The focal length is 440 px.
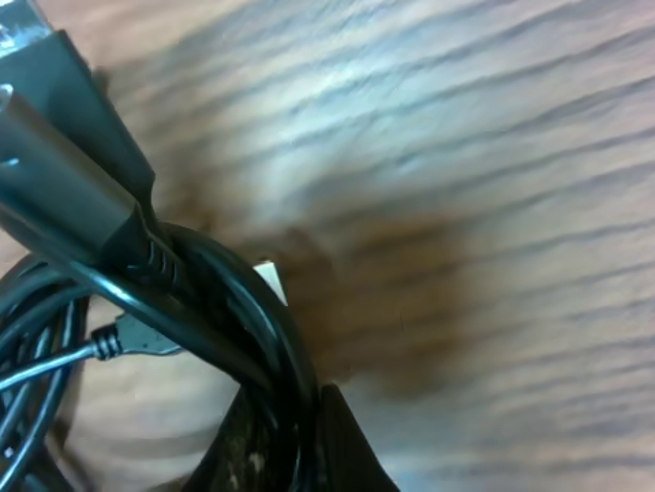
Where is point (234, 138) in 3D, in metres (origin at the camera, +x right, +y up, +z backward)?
(-0.024, 0.027, -0.111)

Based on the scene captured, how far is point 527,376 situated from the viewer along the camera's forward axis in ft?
0.36

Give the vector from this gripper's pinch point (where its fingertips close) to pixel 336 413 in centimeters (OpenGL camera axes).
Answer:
(0.6, 0.5, 1.8)

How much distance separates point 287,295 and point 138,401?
0.05 metres

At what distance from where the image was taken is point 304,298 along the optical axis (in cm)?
11.3

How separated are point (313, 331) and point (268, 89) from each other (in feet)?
0.20

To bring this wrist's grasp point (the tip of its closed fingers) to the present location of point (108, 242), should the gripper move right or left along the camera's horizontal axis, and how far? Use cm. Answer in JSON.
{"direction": "left", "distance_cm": 2.7}

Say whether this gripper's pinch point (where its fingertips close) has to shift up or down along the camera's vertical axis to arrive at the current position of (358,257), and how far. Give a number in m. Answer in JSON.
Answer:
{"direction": "up", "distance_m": 0.031}

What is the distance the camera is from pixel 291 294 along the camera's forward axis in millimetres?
113

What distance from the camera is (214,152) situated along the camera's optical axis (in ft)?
0.37

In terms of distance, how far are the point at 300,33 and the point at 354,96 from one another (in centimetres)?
2.0

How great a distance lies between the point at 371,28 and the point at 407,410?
95 mm

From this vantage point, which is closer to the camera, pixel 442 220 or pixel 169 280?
pixel 169 280

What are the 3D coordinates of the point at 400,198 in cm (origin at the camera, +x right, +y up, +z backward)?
(1.8, 1.2, -10.9)

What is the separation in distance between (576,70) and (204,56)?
0.09 meters

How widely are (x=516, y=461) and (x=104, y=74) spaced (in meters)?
0.14

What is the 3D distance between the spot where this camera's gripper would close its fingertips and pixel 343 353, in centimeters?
2.2

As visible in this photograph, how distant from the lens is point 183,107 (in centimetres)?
11.2

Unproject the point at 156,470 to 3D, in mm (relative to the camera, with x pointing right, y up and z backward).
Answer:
(-47, -62, -120)

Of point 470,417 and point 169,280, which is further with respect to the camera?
point 470,417

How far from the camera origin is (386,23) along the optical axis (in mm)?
106

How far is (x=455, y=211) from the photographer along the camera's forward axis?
0.356 feet

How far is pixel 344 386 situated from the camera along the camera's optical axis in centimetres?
11.4

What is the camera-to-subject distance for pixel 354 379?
0.372 ft
